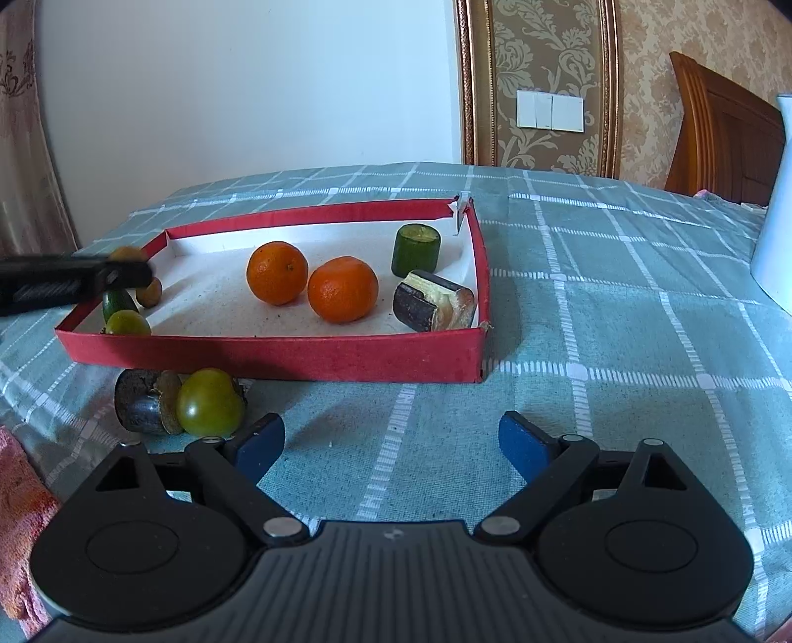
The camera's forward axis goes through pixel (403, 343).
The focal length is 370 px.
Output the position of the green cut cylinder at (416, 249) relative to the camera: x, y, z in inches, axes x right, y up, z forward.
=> (0.7, 2.2, 10.1)
